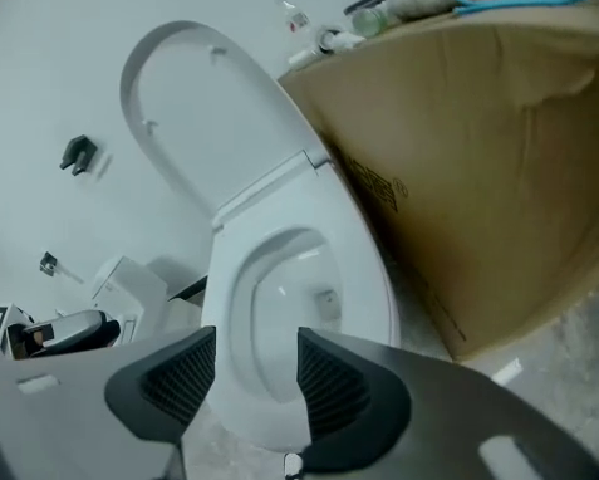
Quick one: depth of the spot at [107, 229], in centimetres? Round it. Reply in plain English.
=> Relative to the camera, the spot at [107, 229] sits at a depth of 71 centimetres.
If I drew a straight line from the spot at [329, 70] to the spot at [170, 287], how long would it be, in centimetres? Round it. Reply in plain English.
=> Measured in 3D, the distance from the spot at [329, 70] to the spot at [170, 287] is 142 centimetres.
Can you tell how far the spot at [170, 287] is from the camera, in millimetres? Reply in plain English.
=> The camera is separated from the spot at [170, 287] by 1103 millimetres.
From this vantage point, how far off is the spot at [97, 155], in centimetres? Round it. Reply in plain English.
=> The depth of the spot at [97, 155] is 49 centimetres.
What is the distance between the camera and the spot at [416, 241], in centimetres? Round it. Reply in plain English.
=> Relative to the camera, the spot at [416, 241] sits at a depth of 34 centimetres.
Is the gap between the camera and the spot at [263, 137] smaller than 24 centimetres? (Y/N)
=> N
